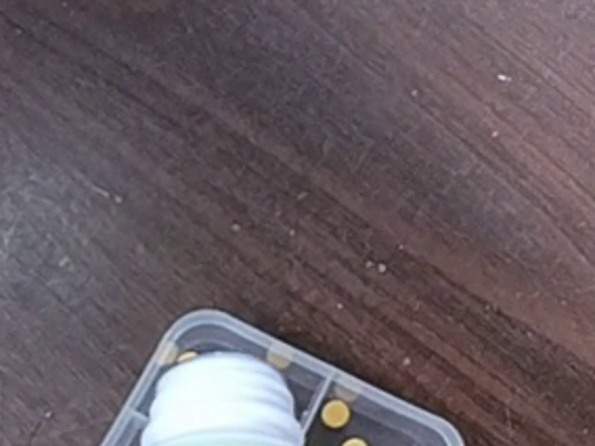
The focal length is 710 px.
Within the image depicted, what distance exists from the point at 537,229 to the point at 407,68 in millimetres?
57

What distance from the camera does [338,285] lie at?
16.3 cm

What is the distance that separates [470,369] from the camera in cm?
15.7

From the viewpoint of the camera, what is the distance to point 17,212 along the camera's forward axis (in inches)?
6.37

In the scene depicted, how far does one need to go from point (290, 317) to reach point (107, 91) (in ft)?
0.251

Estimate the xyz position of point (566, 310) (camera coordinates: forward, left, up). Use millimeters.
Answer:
(166, -67, -21)

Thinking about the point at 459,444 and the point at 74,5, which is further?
the point at 74,5

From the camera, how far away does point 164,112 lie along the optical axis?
0.178 metres

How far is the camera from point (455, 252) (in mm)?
170

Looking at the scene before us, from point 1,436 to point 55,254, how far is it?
0.044m

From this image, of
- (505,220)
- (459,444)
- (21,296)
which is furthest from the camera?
(505,220)

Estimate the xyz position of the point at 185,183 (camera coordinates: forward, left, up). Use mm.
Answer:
(170, 27, 10)

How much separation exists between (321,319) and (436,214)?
4.0cm

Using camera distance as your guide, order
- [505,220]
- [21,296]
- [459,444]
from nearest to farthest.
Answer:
[459,444], [21,296], [505,220]

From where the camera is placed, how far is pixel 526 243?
173 mm

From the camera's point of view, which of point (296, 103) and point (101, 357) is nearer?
point (101, 357)

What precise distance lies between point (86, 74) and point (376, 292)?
0.094 meters

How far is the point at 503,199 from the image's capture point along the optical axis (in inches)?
6.99

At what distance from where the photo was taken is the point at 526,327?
16.3 cm

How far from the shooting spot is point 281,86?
18.5 centimetres

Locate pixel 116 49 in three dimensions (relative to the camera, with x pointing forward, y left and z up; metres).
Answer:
(0.185, 0.049, 0.048)

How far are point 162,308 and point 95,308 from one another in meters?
0.015

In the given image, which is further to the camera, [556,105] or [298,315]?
[556,105]
